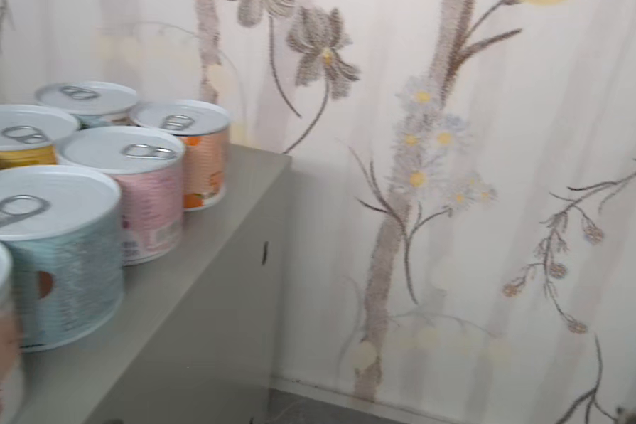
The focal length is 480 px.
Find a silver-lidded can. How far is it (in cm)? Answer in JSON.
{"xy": [46, 209], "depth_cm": 24.1}
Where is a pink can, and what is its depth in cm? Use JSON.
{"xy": [136, 156], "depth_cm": 31.1}
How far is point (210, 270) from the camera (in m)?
0.329
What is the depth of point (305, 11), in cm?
57.0
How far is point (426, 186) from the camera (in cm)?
61.8
